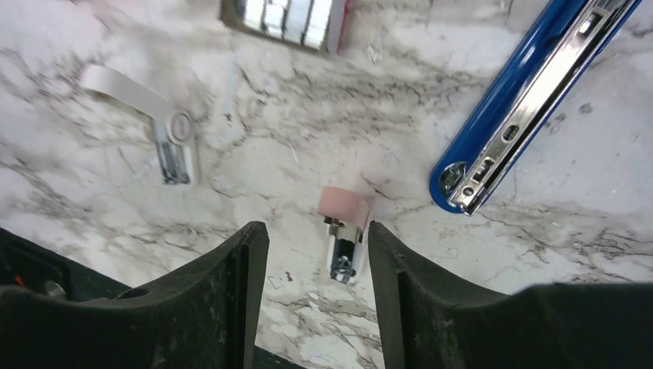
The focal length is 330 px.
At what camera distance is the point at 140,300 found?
0.212 ft

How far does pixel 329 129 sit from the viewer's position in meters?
0.227

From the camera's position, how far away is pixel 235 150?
256 mm

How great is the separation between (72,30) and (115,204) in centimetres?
15.2

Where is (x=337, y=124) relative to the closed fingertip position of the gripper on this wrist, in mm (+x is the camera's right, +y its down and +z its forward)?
(11, -61, 75)

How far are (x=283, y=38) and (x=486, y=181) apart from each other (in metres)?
0.148

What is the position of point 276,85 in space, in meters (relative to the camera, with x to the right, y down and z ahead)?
(-0.036, -0.069, 0.229)

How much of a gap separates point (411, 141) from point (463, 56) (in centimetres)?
5.6

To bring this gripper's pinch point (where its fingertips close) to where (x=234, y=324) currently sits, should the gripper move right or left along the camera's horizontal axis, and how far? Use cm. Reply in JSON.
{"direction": "left", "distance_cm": 2.2}

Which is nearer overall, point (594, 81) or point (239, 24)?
point (594, 81)

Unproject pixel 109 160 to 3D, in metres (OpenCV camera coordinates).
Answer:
(-0.198, -0.024, 0.300)

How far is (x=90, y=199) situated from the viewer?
0.325 m

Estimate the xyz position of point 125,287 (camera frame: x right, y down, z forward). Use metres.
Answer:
(-0.216, 0.108, 0.352)

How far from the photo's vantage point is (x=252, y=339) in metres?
0.115

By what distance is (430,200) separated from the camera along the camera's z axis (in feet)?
0.726

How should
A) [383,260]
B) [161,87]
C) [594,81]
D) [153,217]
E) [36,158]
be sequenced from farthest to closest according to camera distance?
[36,158] → [153,217] → [161,87] → [594,81] → [383,260]

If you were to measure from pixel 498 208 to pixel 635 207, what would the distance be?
70 mm

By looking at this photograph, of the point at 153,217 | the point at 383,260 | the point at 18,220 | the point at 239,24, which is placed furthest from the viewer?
the point at 18,220

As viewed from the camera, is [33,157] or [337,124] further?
[33,157]

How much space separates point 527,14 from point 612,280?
16.6 centimetres

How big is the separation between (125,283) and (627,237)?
0.426 metres

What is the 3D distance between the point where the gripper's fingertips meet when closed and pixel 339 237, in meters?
0.079

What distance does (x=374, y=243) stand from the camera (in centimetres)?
12.3

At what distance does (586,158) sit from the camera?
0.186 metres

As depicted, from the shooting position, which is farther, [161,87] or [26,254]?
[26,254]

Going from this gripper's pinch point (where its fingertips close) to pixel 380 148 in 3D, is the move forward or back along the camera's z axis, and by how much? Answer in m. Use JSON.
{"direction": "forward", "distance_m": 0.072}

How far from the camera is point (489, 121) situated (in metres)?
0.185
